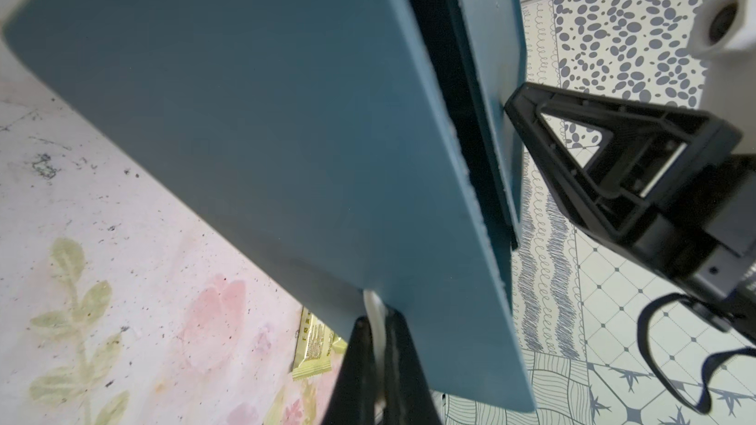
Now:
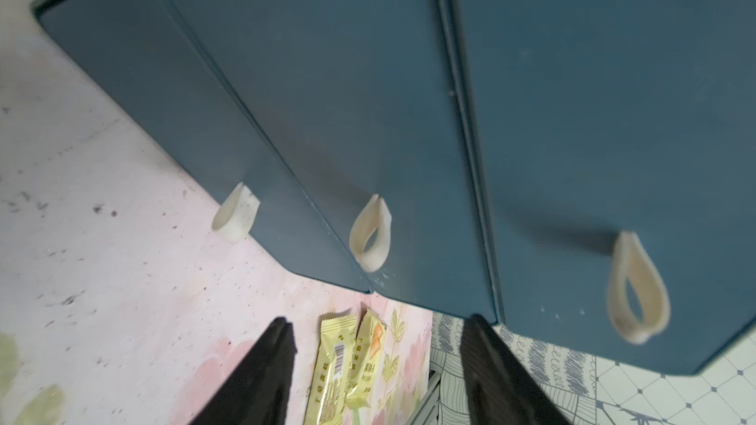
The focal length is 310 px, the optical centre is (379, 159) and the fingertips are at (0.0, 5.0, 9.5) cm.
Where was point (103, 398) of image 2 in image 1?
[135, 297]
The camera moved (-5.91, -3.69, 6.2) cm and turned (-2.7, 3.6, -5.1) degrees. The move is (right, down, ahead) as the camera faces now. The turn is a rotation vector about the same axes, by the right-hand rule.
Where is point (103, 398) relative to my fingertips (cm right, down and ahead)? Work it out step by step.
Same point in image 1: (135, 297)
Lens distortion: small
Corrected for the turn = (135, 297) rotated by (2.7, -3.6, 5.1) degrees = (95, 263)
Shift in y = 263 - 398 = -135 px
Pixels from centre = 263 - 159 = 104 px
Depth = (focal length * move down - pixels from centre * move ahead) / shift = (310 * (-3.69) - 104 * 6.2) / (-135) = (-1143.9 - 644.8) / (-135) = -1788.7 / (-135) = 13.2 cm
Right of the camera ≈ -11.8 cm
Down from the camera ≈ 9.6 cm
Offset = (right, down, depth) - fingertips = (-11.8, 9.6, 13.2) - (0.0, 5.0, 9.5) = (-11.8, 4.6, 3.7) cm
Between the fingers? no
